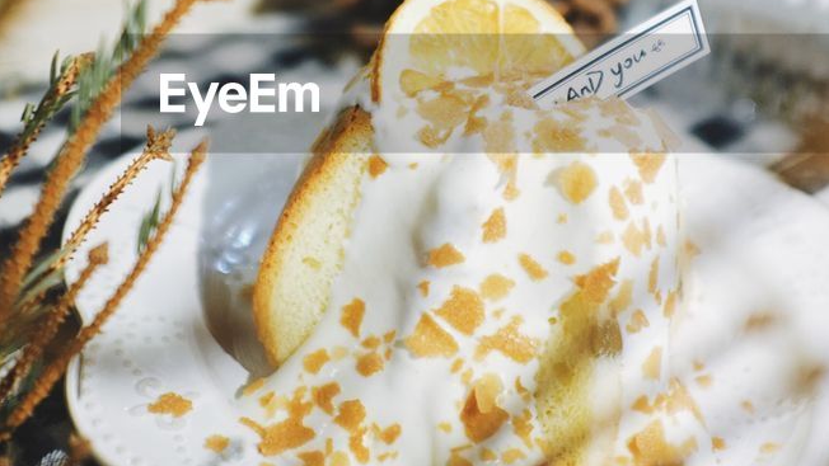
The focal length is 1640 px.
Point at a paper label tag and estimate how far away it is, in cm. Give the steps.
Location: (632, 59)
Edge pixels: (537, 99), (702, 27)
Size in pixels = √((702 - 537)² + (99 - 27)²) = 180 px
True size ≈ 4.5 cm
Distance from the camera = focal length · true size / size in pixels = 1640 · 4.5 / 180 = 41.0 cm
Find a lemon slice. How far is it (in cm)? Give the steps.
Location: (468, 38)
Edge pixels: (371, 56), (567, 23)
Size in pixels = √((567 - 371)² + (56 - 23)²) = 199 px
True size ≈ 5.2 cm
Distance from the camera = focal length · true size / size in pixels = 1640 · 5.2 / 199 = 42.9 cm
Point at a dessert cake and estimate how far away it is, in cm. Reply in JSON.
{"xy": [474, 276], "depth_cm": 40.4}
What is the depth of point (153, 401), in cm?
39.7
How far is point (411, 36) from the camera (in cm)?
42.4
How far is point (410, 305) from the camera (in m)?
0.41
